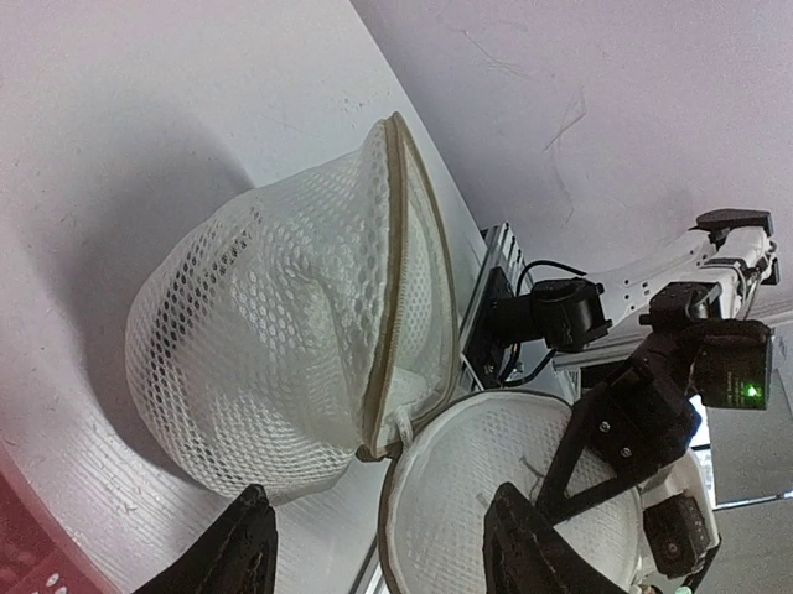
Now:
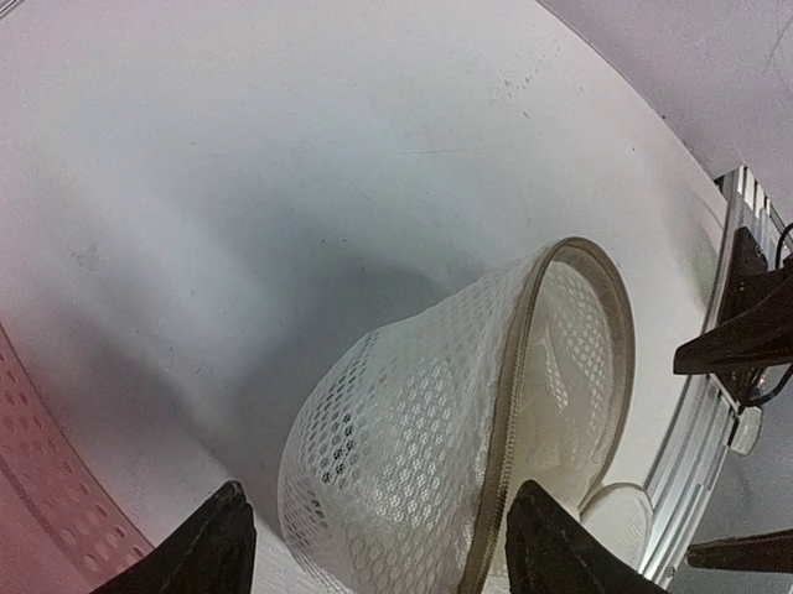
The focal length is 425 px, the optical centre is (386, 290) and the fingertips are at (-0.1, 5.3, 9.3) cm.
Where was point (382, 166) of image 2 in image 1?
[247, 118]
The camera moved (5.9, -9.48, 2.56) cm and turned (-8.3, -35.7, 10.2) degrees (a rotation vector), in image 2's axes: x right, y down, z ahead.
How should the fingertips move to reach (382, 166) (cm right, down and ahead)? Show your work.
In image 1: (247, 118)
Lens distortion: too large to triangulate
Depth by eye ≈ 27.3 cm
Right of the camera ≈ -0.3 cm
Down from the camera ≈ -8.2 cm
Offset = (right, down, depth) − fingertips = (-0.3, -8.2, 27.3) − (-0.1, 5.3, 9.3) = (-0.2, -13.5, 18.0) cm
Would closing now pinch that exact spot? no
